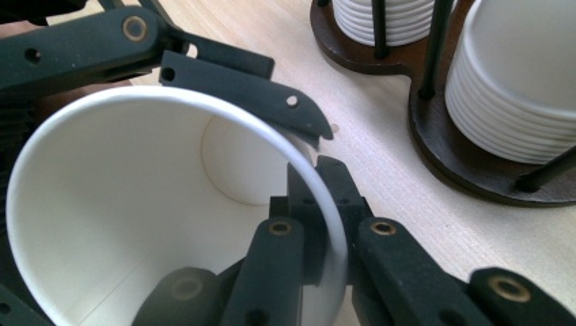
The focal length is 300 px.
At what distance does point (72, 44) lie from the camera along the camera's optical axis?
6.7 centimetres

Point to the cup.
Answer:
[128,204]

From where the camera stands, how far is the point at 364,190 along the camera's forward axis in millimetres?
163

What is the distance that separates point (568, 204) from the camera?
5.10 inches

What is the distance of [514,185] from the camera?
13.2cm

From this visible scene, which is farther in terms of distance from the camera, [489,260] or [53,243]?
[489,260]

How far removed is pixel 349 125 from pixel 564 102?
0.324 feet

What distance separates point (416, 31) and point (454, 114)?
0.182ft

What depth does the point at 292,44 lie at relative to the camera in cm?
21.4

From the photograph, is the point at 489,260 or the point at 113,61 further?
the point at 489,260

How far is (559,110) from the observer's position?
9.8 cm

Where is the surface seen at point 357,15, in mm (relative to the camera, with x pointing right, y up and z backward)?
(40, 83, -165)

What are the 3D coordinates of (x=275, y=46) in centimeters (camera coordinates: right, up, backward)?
(-0.9, 8.6, -21.8)

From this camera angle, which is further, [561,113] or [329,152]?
[329,152]

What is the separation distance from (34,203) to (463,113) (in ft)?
0.53

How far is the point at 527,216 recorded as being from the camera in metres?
0.14

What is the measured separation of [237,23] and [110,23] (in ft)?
0.62

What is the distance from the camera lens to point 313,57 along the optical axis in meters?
0.20
